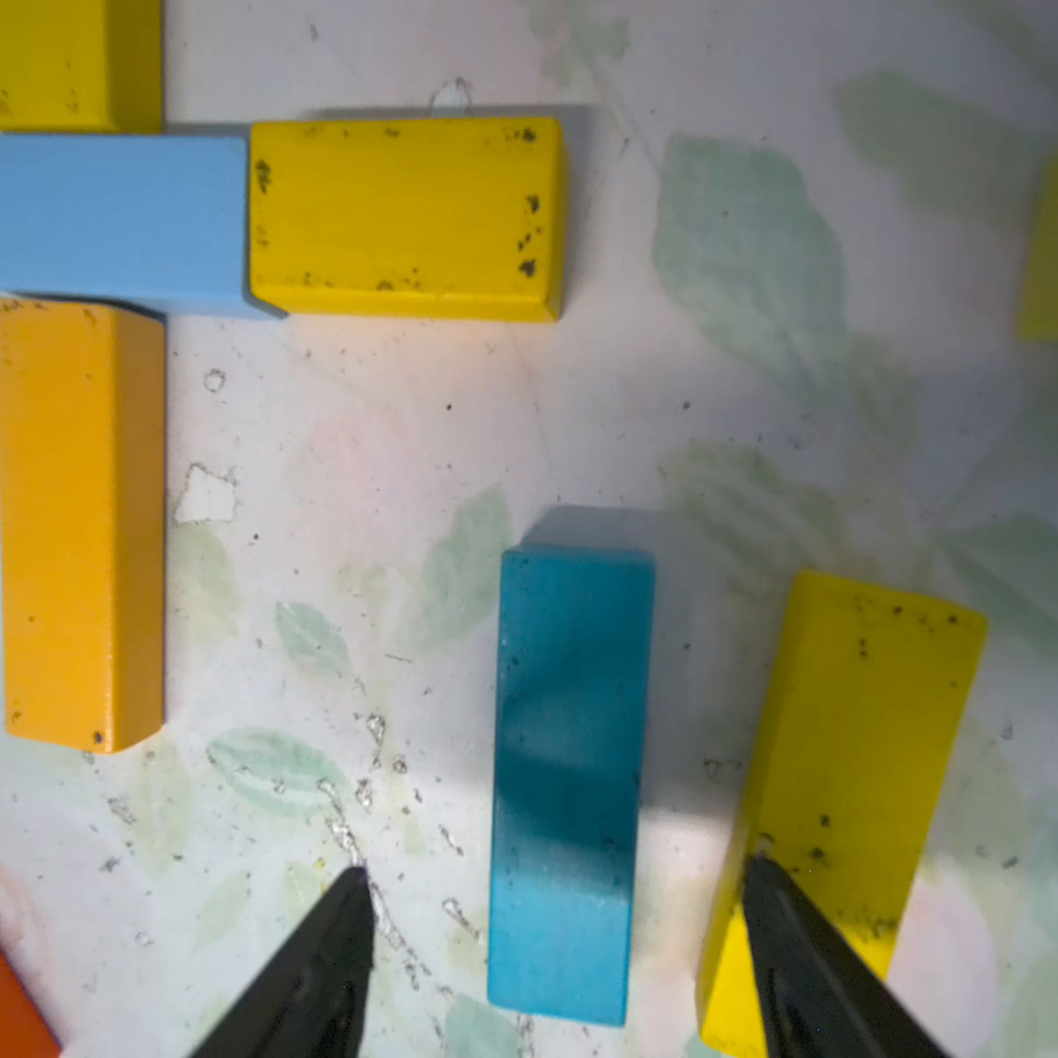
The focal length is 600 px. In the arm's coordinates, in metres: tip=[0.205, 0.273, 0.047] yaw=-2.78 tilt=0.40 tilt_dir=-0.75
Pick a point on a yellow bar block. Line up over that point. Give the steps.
Yellow bar block: pixel (404, 221)
Spot straight below the gripper: (560, 818)
Gap right in the image: about -0.030 m
Gap up in the image: about 0.103 m
Image right, in the arm's axes = (cos(yaw), sin(yaw)) = (cos(-2.78), sin(-2.78)) = (-0.935, -0.354)
Image up, in the arm's axes = (-sin(yaw), cos(yaw)) = (0.354, -0.935)
Move = gap right * image right + gap up * image up = -0.030 * (-0.935, -0.354) + 0.103 * (0.354, -0.935) = (0.065, -0.086) m
Target = tip + move = (0.205, 0.273) + (0.065, -0.086) = (0.270, 0.187) m
Distance to move = sqrt(0.065^2 + (-0.086)^2) = 0.108 m
Lined up already (within 0.02 m)? 0.108 >= 0.02, so no
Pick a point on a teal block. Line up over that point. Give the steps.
Teal block: pixel (565, 778)
Spot straight below the gripper: (560, 818)
Gap right in the image: about 0.001 m
Gap up in the image: about 0.007 m
Image right, in the arm's axes = (cos(yaw), sin(yaw)) = (cos(-2.78), sin(-2.78)) = (-0.935, -0.354)
Image up, in the arm's axes = (-sin(yaw), cos(yaw)) = (0.354, -0.935)
Move = gap right * image right + gap up * image up = 0.001 * (-0.935, -0.354) + 0.007 * (0.354, -0.935) = (0.002, -0.007) m
Target = tip + move = (0.205, 0.273) + (0.002, -0.007) = (0.207, 0.266) m
Distance to move = sqrt(0.002^2 + (-0.007)^2) = 0.007 m
Lined up already (within 0.02 m)? 0.007 < 0.02, so yes
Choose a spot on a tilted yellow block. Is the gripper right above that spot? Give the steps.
Tilted yellow block: pixel (852, 778)
Spot straight below the gripper: (560, 818)
Gap right in the image: about 0.051 m
Gap up in the image: about 0.011 m
Image right, in the arm's axes = (cos(yaw), sin(yaw)) = (cos(-2.78), sin(-2.78)) = (-0.935, -0.354)
Image up, in the arm's axes = (-sin(yaw), cos(yaw)) = (0.354, -0.935)
Move = gap right * image right + gap up * image up = 0.051 * (-0.935, -0.354) + 0.011 * (0.354, -0.935) = (-0.044, -0.028) m
Target = tip + move = (0.205, 0.273) + (-0.044, -0.028) = (0.161, 0.245) m
Distance to move = sqrt((-0.044)^2 + (-0.028)^2) = 0.052 m
Lined up (within 0.02 m)? 0.052 >= 0.02, so no
